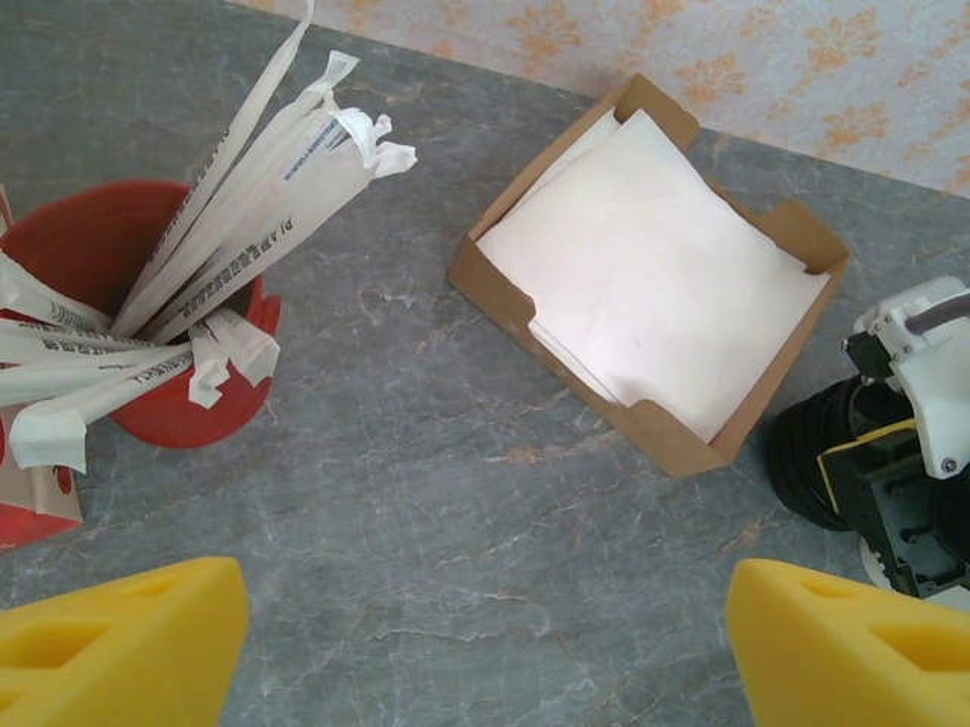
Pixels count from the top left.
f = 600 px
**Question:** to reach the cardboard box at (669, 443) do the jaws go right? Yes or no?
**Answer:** Yes.

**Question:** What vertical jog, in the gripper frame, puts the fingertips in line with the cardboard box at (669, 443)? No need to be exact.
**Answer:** Down 13 cm.

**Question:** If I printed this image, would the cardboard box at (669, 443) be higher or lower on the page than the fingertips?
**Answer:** Higher.

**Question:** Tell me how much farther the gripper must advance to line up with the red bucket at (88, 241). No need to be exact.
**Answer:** 19 cm.

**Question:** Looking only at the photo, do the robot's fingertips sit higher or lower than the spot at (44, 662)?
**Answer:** Higher.

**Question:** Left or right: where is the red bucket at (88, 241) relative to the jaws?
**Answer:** Left.

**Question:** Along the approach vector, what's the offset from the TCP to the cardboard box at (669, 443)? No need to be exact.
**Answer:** 24 cm.

